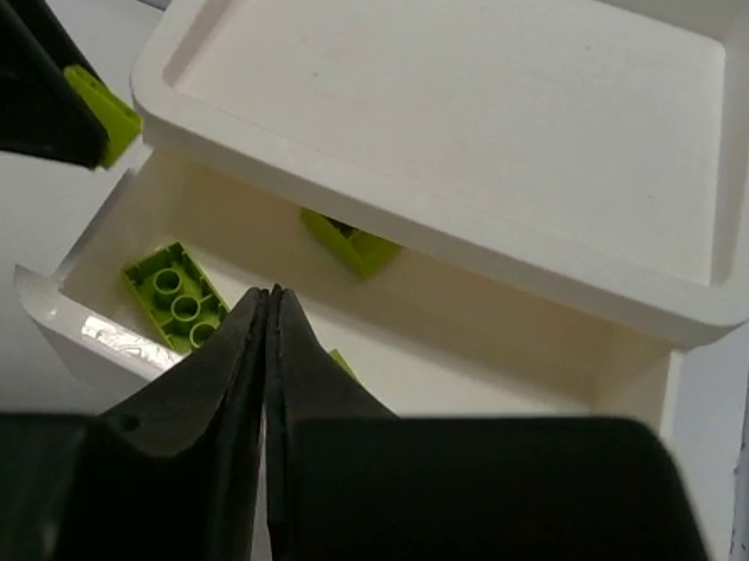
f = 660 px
Compared with the green lego at (172, 288), which side is the white top tray at (526, 83) on in the image, left or right? Answer: right
Which vertical direction in the image is the green lego at (172, 288) from the white top tray at (526, 83)? Answer up or down. Answer: down
